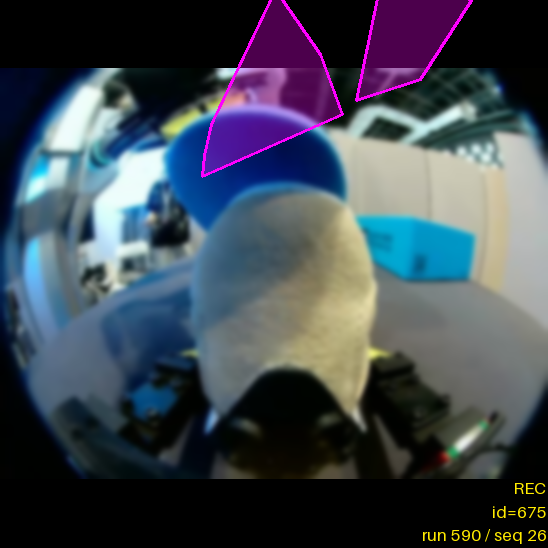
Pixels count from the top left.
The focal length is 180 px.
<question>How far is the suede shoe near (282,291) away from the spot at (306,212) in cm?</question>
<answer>Around 3.0 cm</answer>
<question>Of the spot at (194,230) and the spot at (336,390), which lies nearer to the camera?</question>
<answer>The spot at (336,390)</answer>
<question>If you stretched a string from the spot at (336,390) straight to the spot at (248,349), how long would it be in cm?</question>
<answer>Around 3.6 cm</answer>
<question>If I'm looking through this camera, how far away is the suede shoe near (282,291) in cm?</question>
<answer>Around 5.9 cm</answer>
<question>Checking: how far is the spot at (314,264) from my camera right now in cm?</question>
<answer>Around 6.1 cm</answer>
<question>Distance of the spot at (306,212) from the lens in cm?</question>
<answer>Around 6.2 cm</answer>
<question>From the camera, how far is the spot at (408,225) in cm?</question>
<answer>Around 31.5 cm</answer>
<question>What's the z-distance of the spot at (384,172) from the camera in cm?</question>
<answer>Around 144.5 cm</answer>
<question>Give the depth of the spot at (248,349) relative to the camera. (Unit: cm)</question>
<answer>Around 5.6 cm</answer>
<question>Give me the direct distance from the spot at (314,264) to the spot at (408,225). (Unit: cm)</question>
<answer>Around 37.8 cm</answer>
